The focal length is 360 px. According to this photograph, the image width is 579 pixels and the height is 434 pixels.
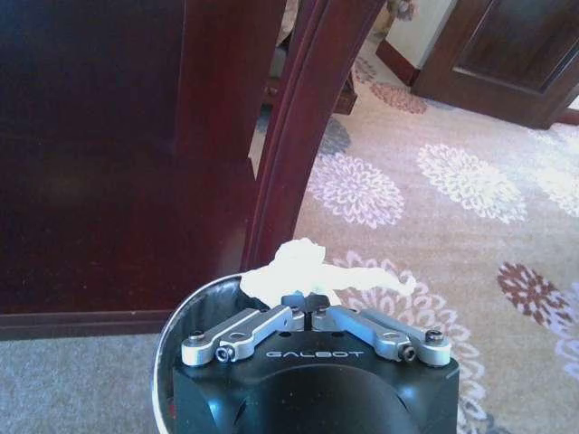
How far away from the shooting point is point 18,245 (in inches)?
21.65

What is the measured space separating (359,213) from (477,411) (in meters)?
0.507

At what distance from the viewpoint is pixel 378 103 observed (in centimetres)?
152.7

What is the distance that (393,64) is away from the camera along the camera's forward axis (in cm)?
191.0

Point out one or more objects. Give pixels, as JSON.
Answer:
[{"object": "crumpled white paper scrap", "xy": [295, 264]}]

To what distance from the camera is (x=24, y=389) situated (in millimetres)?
477

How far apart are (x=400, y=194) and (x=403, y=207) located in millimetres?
58

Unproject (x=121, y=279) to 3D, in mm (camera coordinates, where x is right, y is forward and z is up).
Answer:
(-262, 559, -97)

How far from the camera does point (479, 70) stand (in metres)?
1.676

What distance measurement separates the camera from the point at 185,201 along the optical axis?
71.3cm

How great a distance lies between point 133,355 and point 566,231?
1387 mm

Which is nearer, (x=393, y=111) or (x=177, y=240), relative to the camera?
(x=177, y=240)

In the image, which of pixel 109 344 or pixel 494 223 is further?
pixel 494 223

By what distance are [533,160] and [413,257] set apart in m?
1.091

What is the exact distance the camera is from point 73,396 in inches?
19.02

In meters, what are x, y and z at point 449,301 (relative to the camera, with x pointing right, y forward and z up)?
(0.381, 0.825, -0.194)

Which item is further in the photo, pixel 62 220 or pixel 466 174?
pixel 466 174

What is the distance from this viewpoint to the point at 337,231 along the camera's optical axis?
887mm
